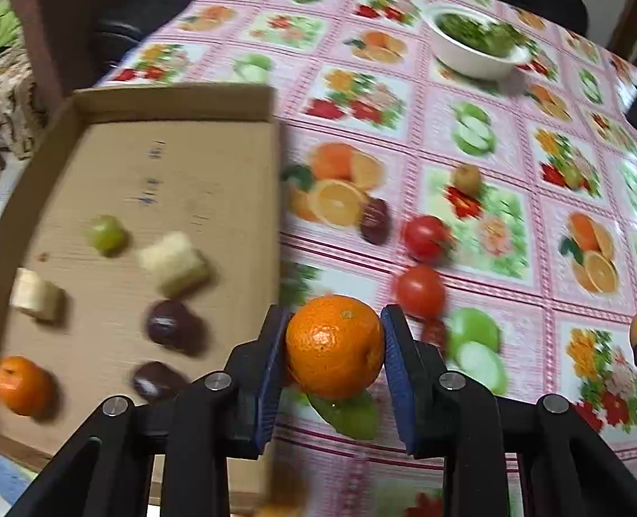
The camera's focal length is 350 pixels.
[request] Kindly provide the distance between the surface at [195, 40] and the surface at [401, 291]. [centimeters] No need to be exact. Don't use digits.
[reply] Forty centimetres.
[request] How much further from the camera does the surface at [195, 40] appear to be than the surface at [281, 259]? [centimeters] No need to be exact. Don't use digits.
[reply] Thirteen centimetres.
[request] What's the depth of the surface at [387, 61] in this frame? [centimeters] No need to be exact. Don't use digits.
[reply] Thirty-seven centimetres.
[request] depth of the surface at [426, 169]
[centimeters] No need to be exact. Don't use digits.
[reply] Twenty-nine centimetres.
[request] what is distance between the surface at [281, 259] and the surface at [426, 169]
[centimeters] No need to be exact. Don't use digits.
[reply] Fifteen centimetres.
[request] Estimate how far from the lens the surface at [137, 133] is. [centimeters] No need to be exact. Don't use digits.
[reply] Twenty-eight centimetres.
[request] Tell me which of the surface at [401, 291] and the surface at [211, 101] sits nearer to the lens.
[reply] The surface at [401, 291].
